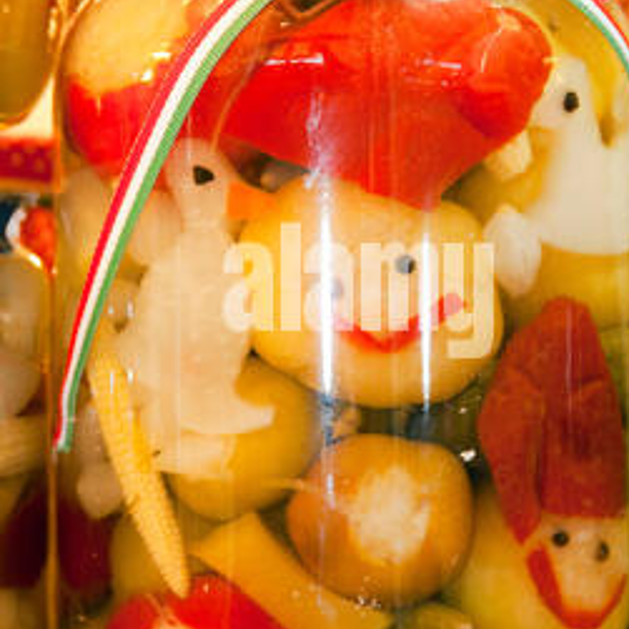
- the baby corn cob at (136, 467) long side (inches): 2.5
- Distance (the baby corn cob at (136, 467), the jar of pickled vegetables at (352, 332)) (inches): 2.4
